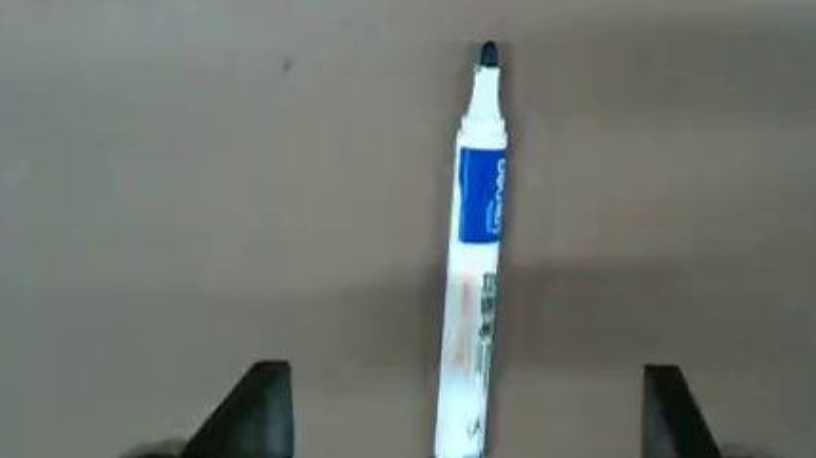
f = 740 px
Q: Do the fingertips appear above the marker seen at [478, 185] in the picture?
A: no
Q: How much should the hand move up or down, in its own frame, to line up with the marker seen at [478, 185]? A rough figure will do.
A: 3 centimeters up
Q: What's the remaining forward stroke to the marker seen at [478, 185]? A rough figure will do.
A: around 6 centimeters
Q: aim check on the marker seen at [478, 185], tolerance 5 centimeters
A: yes
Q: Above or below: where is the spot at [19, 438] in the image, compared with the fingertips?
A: below
